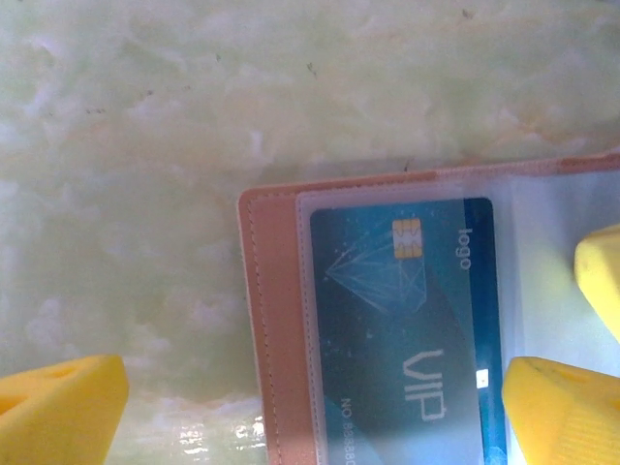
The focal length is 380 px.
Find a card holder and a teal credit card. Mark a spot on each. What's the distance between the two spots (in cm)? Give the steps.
Card holder: pixel (530, 202), depth ≈ 12.1 cm
Teal credit card: pixel (408, 314), depth ≈ 11.2 cm
Difference across the image ≈ 5.3 cm
Depth difference = 12.1 − 11.2 = 0.9 cm
Straight-line distance = √(difference across the image² + depth difference²) = √(5.3² + 0.9²) = 5.4 cm
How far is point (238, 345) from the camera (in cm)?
11.8
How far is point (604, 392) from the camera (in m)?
0.07
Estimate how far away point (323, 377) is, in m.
0.11
